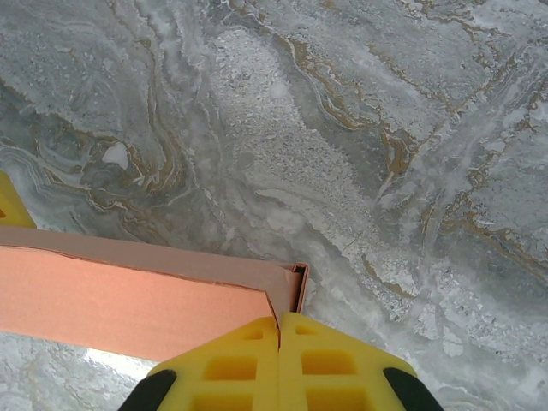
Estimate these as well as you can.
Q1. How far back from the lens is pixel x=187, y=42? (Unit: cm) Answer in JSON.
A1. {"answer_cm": 25.2}

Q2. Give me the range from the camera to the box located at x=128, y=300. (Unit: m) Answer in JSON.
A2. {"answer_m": 0.109}

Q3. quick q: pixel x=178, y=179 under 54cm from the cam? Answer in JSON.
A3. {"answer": true}

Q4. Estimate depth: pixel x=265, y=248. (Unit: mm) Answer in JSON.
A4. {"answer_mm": 221}

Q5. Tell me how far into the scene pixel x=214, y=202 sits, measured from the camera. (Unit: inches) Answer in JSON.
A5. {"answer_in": 9.1}

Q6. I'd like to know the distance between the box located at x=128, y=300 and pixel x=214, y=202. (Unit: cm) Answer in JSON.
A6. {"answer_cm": 12.7}

